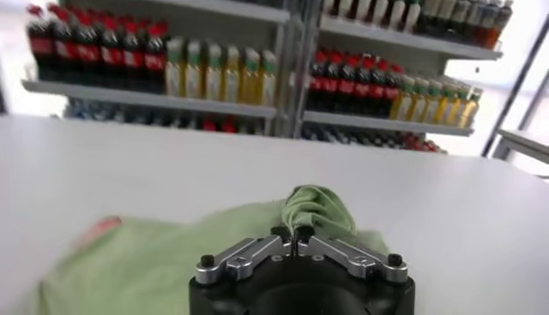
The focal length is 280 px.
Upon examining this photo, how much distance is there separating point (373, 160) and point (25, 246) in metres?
0.571

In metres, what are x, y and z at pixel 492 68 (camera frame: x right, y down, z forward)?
(1.380, -0.590, 1.772)

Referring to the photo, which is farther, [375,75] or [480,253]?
[375,75]

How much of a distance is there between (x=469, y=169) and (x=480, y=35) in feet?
3.091

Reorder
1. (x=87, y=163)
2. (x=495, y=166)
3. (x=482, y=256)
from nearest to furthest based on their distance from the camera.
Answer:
1. (x=482, y=256)
2. (x=87, y=163)
3. (x=495, y=166)

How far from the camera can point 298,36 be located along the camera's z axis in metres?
1.005

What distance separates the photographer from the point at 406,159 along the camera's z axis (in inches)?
25.44

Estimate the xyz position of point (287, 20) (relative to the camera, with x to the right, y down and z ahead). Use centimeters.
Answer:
(4.9, -52.0, 103.8)

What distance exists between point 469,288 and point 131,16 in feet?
4.667

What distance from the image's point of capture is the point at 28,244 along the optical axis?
0.274 metres

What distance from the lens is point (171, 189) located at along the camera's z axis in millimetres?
395

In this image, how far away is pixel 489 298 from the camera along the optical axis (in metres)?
0.306

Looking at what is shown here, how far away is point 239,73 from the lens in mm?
1113

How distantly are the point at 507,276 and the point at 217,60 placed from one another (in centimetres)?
102.5

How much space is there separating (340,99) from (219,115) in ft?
1.779

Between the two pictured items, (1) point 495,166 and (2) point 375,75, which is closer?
(1) point 495,166

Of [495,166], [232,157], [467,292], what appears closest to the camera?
[467,292]

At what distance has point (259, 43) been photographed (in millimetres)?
1374

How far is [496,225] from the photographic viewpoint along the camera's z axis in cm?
44.8

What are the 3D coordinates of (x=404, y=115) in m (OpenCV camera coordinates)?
(0.598, -0.216, 1.299)

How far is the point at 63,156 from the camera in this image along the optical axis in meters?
0.428

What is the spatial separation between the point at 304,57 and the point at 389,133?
0.785 m

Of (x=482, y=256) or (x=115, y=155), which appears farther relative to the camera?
(x=115, y=155)
